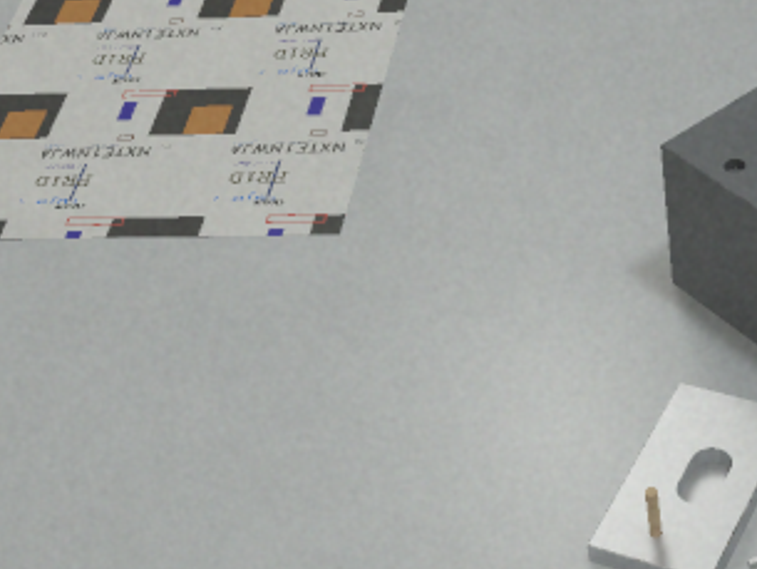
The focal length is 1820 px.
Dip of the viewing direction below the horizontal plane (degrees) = 41
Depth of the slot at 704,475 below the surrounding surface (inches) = 0.3
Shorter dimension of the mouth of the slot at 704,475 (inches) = 0.6
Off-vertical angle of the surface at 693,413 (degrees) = 90
